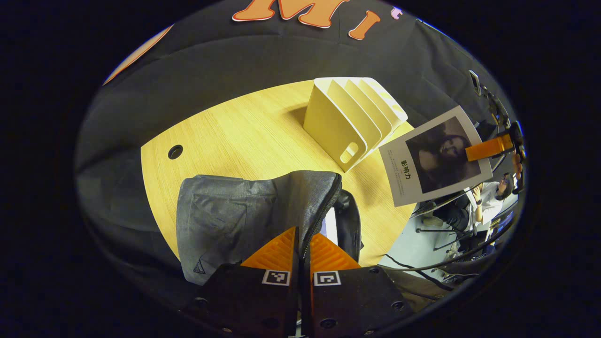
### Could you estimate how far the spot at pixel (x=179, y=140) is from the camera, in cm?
36.1 cm

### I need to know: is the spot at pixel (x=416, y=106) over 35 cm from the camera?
yep

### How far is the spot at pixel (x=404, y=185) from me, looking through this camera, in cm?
26.6 cm

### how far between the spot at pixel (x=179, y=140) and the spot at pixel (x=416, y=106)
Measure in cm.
152.3 cm

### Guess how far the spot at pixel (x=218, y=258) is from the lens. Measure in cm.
21.7 cm

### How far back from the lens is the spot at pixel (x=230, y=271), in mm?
61 mm

